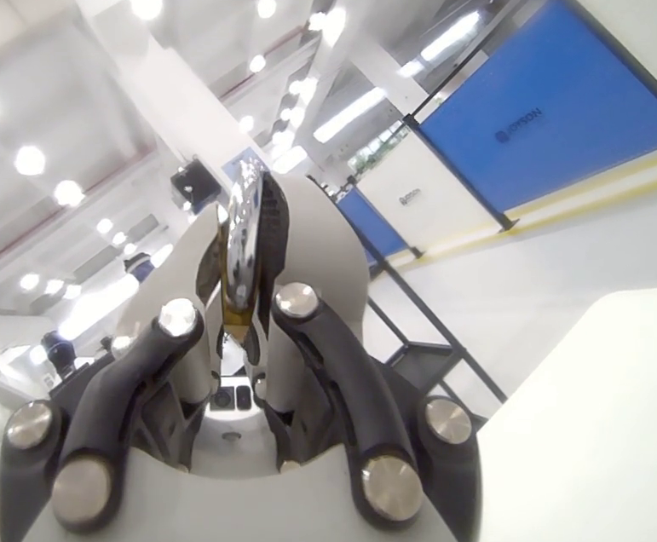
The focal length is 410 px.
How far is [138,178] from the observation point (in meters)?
5.097

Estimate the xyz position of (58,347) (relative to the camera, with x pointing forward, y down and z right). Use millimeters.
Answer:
(2339, 489, -1644)

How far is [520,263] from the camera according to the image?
274.8 cm

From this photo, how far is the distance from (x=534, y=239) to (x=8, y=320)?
668.3 cm

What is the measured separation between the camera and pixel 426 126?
126.34 inches

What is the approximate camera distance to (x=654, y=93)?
2.046 metres

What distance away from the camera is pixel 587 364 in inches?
21.94

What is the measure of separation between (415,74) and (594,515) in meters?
5.948

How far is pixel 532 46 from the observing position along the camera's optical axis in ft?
7.345

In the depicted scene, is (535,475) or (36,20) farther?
(36,20)

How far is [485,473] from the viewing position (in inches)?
20.70

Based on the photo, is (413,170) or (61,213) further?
(61,213)

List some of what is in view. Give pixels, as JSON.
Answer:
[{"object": "lock", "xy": [240, 271]}]

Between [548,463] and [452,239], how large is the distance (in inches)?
142.85

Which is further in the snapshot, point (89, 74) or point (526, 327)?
point (89, 74)

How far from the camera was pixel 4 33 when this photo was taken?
209.9 centimetres

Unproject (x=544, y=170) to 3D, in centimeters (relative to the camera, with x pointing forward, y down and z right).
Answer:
(281.6, -65.3, 138.2)

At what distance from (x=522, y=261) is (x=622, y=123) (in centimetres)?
90.7
